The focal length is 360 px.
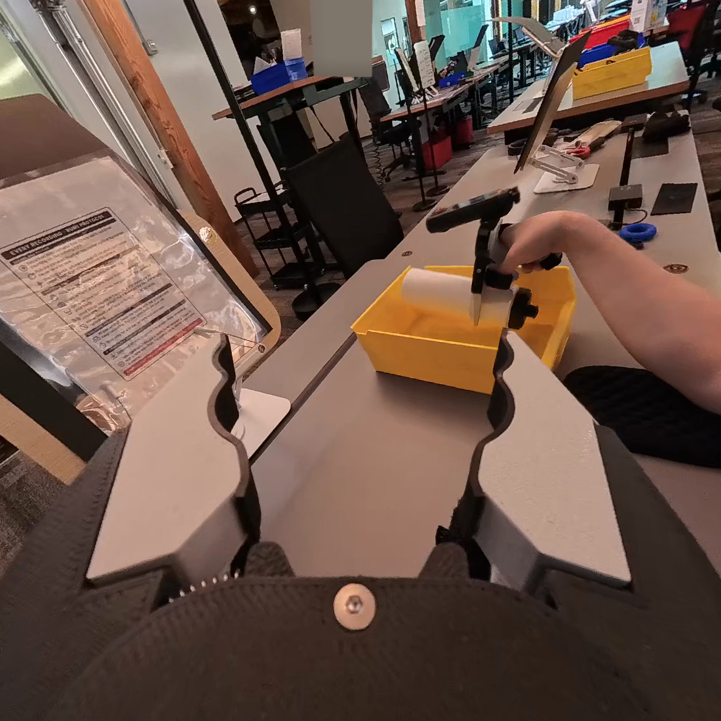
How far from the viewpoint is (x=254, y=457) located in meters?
0.567

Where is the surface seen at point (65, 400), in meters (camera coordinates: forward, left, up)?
(0.388, 0.317, -0.042)

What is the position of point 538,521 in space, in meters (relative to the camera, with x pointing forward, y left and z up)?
(0.065, -0.033, -0.029)

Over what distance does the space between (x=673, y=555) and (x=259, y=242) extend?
287.2cm

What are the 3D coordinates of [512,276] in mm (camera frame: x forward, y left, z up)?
(502, -217, 121)

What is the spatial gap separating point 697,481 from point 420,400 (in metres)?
0.323

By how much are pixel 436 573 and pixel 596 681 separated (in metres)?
0.022

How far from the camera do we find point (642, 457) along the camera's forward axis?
1.282 ft

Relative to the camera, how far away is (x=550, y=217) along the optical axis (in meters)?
0.441

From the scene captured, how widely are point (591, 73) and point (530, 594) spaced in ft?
7.128

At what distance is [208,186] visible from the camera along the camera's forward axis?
286.4 centimetres

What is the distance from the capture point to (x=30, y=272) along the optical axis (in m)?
0.384

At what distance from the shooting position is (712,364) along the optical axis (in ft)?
1.157

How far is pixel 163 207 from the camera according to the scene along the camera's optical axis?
0.484 m

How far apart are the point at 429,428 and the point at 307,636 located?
0.474 m

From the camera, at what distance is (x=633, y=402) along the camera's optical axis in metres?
0.423

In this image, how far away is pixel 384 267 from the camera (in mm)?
978

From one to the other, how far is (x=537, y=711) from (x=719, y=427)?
482 millimetres
